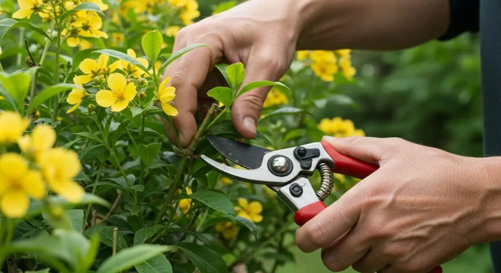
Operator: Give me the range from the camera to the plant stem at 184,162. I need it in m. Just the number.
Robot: 0.639
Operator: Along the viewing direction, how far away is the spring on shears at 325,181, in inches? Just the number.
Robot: 27.2
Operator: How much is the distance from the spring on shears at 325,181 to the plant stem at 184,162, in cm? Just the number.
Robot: 12.3
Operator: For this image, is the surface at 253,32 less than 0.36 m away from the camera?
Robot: Nope
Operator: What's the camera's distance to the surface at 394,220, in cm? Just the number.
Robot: 65.4
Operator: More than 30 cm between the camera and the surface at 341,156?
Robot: Yep
